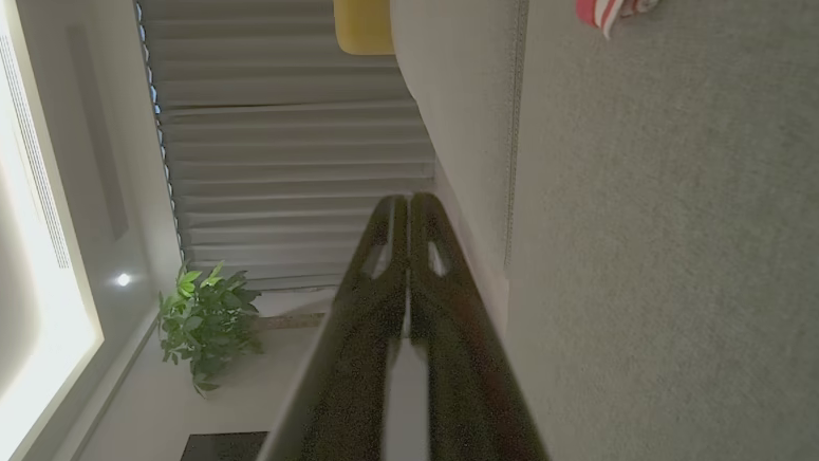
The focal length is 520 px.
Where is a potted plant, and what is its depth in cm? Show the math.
Position in the image: (207, 313)
Endpoints: (164, 359), (251, 289)
Span in the image = sqrt((251 - 164)^2 + (359 - 289)^2) = 112 px
Real span ≈ 72.1 cm
Distance = focal length * real span / span in the image = 520 * 72.1 / 112 = 334.8 cm
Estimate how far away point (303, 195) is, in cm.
405.6
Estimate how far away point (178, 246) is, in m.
4.11
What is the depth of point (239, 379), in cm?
335.2
